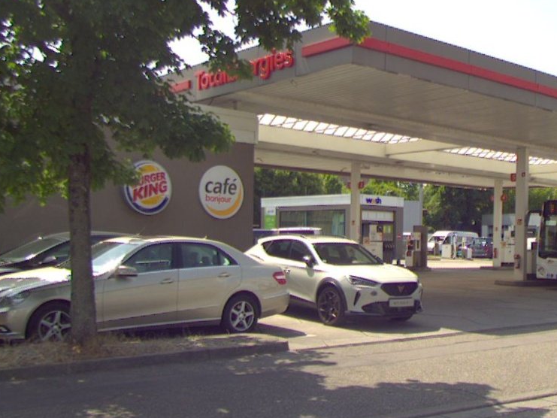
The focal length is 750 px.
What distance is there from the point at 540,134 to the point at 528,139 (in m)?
1.21

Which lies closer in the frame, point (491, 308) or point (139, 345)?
point (139, 345)

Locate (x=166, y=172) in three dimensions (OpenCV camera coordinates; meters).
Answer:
(-2.60, -0.81, 18.04)

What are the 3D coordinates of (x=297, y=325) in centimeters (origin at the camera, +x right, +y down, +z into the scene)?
(34, 190, 1251)

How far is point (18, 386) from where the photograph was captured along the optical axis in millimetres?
7385

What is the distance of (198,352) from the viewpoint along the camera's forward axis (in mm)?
9252

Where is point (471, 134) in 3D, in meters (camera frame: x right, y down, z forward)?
(6.49, -2.38, 24.69)

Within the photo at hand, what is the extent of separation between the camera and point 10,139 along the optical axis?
26.5ft

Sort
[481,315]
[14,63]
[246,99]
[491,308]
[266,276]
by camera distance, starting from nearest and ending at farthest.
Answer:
[14,63]
[266,276]
[481,315]
[491,308]
[246,99]

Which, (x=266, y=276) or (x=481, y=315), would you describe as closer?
(x=266, y=276)

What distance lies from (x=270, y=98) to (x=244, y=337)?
401 inches

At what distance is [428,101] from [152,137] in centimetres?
1260

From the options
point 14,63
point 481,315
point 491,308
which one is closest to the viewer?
point 14,63

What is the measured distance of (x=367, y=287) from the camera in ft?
41.1

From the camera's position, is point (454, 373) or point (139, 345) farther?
point (139, 345)

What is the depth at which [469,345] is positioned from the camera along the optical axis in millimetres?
10745

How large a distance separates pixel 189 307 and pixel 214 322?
1.75ft

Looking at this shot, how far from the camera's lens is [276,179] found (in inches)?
3045

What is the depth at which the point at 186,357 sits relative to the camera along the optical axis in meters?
9.11

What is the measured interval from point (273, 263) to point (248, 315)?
944 mm

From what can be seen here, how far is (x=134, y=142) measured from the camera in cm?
989

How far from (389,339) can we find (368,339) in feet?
1.09

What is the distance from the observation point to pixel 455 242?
58494 mm
